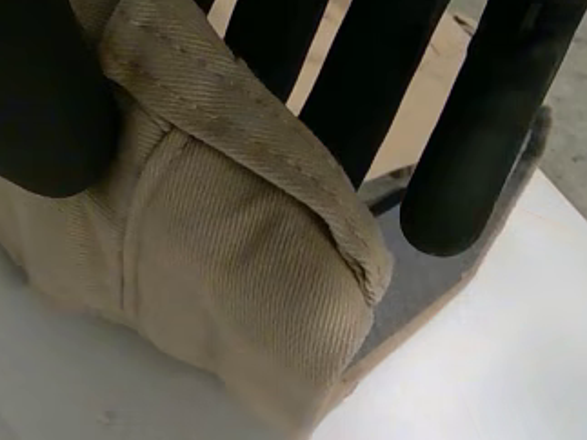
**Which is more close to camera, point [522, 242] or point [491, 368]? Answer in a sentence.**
It's point [491, 368].

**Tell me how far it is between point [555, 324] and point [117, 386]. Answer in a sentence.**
It's about 0.274 m.

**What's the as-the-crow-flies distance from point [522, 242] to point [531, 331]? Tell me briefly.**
Roughly 0.098 m in a straight line.

